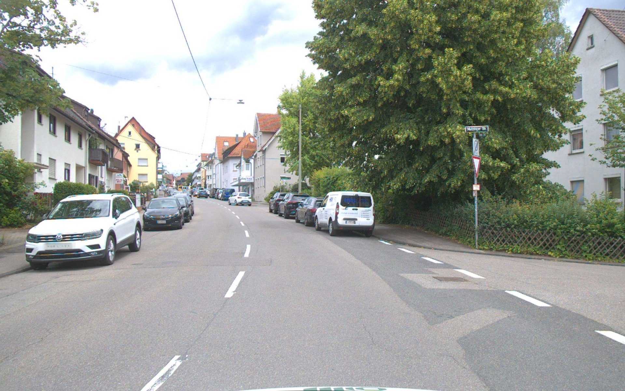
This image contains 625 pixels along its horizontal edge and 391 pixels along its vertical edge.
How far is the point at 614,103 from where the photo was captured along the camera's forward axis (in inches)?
868

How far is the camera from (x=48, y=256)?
38.8 ft

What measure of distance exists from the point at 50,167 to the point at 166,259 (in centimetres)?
2452

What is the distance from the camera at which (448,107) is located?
1962 cm

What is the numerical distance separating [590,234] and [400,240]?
661 cm

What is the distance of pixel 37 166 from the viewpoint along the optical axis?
2727cm

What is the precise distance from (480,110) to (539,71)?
5.58m

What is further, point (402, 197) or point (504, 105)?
point (402, 197)

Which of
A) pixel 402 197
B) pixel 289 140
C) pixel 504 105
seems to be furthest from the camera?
pixel 289 140

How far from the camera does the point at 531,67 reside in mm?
20927

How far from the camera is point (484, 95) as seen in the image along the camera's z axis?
1990cm

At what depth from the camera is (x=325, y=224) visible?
23.2 metres

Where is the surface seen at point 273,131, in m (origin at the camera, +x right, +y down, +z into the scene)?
(-6.29, -8.41, 75.79)

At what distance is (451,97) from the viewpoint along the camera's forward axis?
64.0ft

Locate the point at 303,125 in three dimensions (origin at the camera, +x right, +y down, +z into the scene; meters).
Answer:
(-1.61, -7.32, 60.61)

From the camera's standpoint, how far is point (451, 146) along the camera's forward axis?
20.5 m

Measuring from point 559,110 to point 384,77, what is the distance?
698 centimetres

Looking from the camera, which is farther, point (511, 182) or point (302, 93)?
point (302, 93)

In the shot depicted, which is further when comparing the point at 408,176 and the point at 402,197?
the point at 402,197

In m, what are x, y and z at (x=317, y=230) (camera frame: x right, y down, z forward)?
(-0.02, 1.70, 24.80)

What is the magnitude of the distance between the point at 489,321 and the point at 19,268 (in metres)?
11.0

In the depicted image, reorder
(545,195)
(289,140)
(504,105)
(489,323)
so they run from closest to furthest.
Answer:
(489,323), (545,195), (504,105), (289,140)

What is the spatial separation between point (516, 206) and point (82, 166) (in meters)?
35.2
